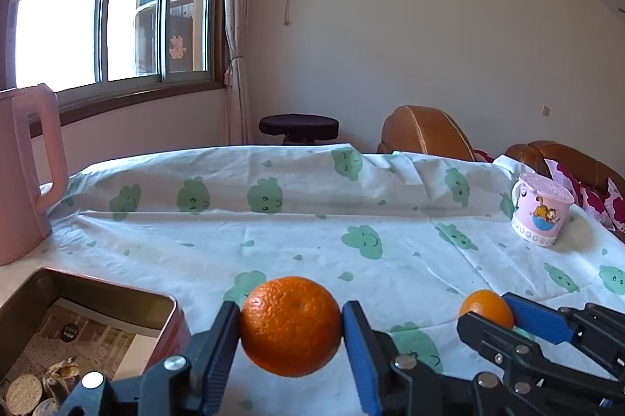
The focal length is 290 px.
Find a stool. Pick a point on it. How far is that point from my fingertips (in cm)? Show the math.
Where the fingertips would meet: at (289, 310), depth ≈ 13.1 cm
Stool: at (302, 128), depth ≈ 187.1 cm
Forward = object depth - fingertip depth = 187.1 - 13.1 = 174.0 cm
Right of the fingertips ≈ 8.4 cm
Down from the fingertips ≈ -77.8 cm
Distance = √(forward² + right² + down²) = √(174.0² + 8.4² + (-77.8)²) = 190.8 cm
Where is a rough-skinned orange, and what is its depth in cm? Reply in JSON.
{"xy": [292, 326], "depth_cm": 10.6}
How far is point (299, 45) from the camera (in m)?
2.02
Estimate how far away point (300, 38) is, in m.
1.99
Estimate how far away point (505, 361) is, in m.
0.09
